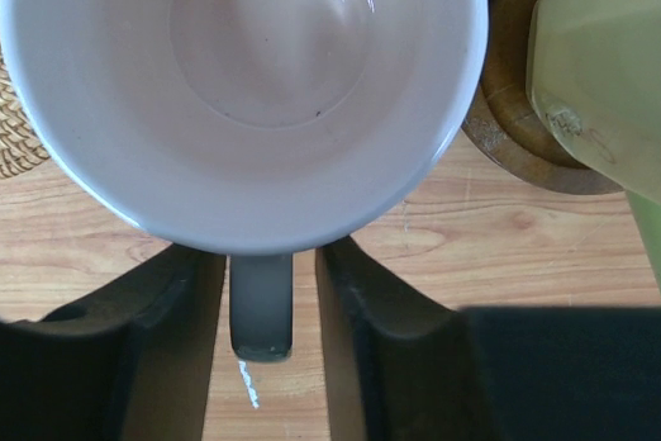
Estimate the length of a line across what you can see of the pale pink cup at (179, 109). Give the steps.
Actual size ≈ 8.4 cm
Opposite edges: (24, 109), (466, 109)
Apparent size = 466 - 24 = 442 px
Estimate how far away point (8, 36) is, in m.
0.091
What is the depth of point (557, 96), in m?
0.133
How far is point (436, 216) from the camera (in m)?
0.197
